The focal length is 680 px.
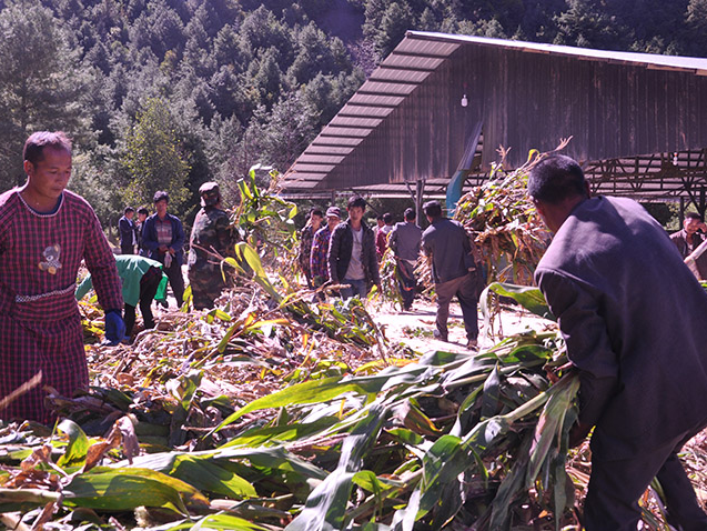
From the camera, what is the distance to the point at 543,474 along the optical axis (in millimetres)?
2093

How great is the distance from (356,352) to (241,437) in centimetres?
180

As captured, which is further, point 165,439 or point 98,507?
point 165,439

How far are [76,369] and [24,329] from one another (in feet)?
0.97

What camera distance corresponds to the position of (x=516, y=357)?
241 centimetres

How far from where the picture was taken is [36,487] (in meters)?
1.87

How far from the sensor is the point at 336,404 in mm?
2427

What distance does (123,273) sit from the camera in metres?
5.57

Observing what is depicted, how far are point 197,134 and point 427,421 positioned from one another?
138ft

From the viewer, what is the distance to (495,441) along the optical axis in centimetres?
215

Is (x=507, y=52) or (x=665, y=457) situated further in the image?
(x=507, y=52)

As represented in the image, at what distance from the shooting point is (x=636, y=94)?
484 inches

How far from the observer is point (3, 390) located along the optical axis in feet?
9.74

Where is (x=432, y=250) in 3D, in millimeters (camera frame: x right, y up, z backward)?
(870, 166, -7568)

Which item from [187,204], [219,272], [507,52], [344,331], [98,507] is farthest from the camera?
[187,204]

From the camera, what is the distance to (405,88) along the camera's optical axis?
1838 cm

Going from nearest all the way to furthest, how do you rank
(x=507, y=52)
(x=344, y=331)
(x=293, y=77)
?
1. (x=344, y=331)
2. (x=507, y=52)
3. (x=293, y=77)

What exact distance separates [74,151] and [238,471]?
123ft

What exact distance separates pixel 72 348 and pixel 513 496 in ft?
6.76

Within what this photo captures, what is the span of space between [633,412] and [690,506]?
71cm

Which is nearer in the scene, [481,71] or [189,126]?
[481,71]

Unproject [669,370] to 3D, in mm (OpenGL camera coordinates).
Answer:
(956, -317, -2074)

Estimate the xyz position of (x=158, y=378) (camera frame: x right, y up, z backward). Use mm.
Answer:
(-966, -557, -3377)
